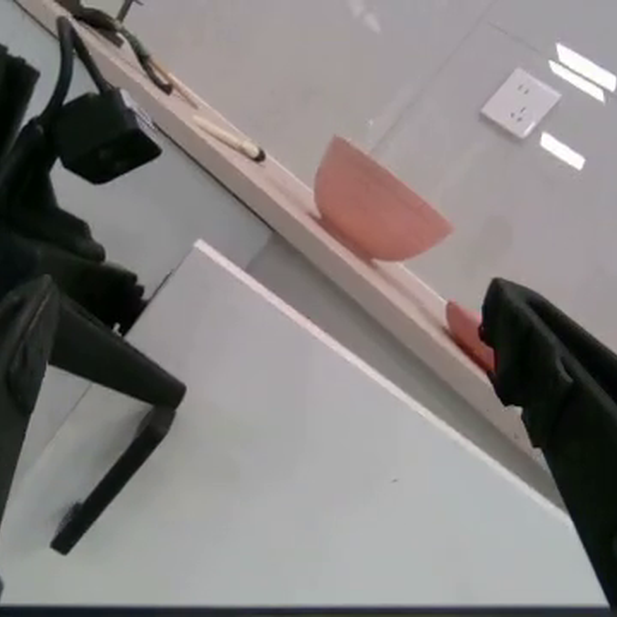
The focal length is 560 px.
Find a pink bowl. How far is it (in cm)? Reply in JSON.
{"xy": [379, 216], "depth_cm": 48.8}
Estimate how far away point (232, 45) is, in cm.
116.7
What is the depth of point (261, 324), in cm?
23.5
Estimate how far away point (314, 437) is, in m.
0.242
